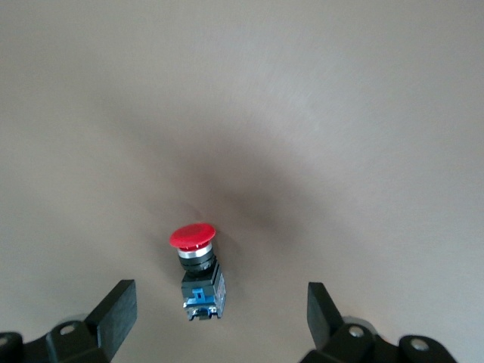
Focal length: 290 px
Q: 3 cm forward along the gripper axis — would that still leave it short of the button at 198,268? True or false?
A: true
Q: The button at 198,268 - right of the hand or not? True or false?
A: false
